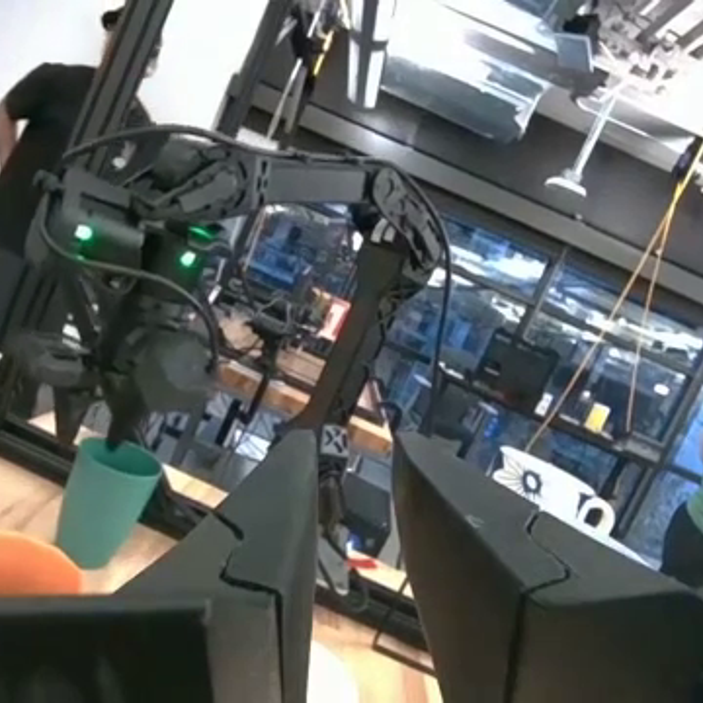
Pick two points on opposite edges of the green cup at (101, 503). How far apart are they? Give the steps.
Real span ≈ 6.6 cm
Endpoints: (64, 492), (137, 515)
Apparent span = √((137 - 64)² + (515 - 492)²) = 77 px
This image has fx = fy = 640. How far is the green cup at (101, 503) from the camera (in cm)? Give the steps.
Depth = focal length × real span / apparent span = 640 × 6.6 / 77 = 54.9 cm
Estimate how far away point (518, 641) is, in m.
0.063
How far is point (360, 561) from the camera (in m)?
0.829
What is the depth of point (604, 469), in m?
4.445
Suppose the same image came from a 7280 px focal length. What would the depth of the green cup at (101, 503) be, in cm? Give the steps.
Depth = focal length × real span / apparent span = 7280 × 6.6 / 77 = 624.0 cm
